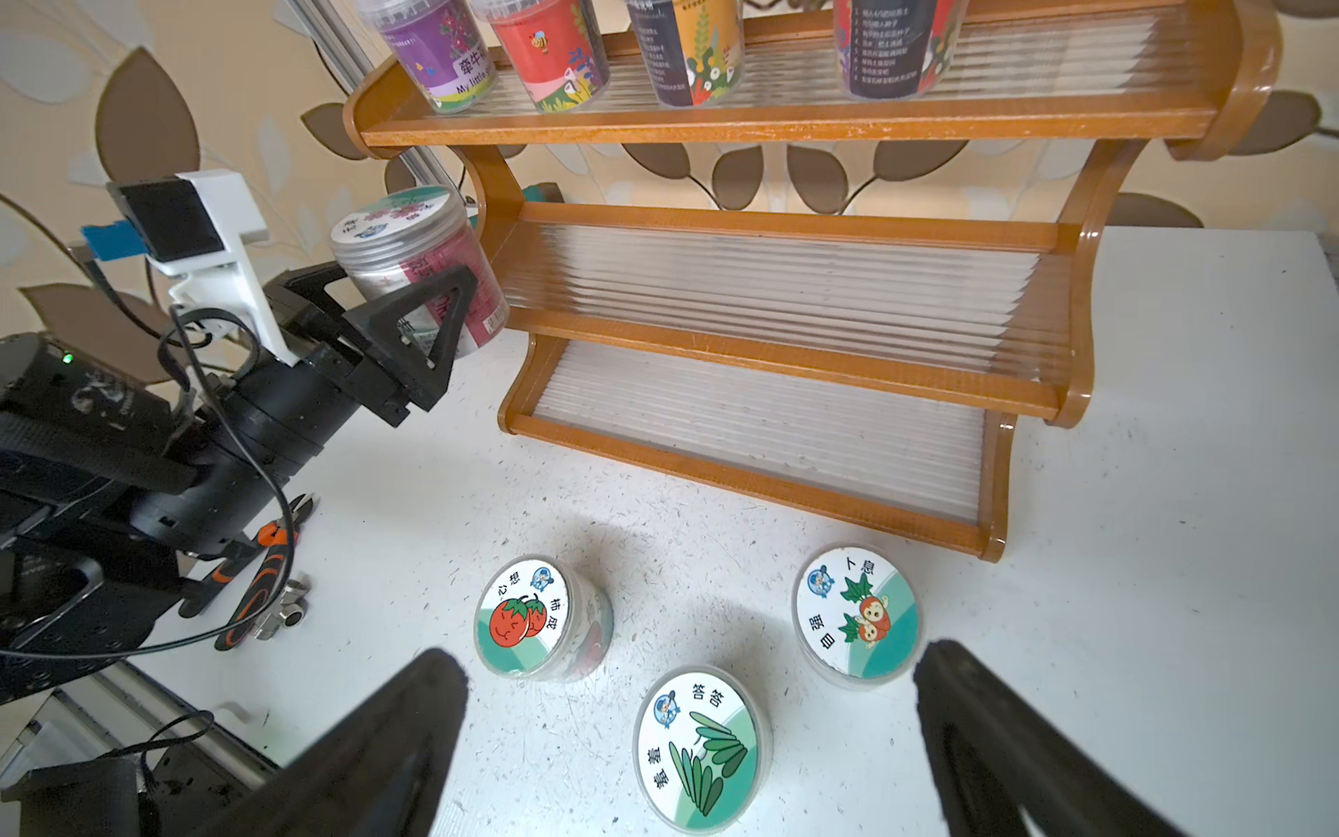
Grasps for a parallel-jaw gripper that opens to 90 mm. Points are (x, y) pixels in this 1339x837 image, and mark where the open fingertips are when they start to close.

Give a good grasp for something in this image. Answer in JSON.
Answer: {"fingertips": [[789, 649], [928, 644]]}

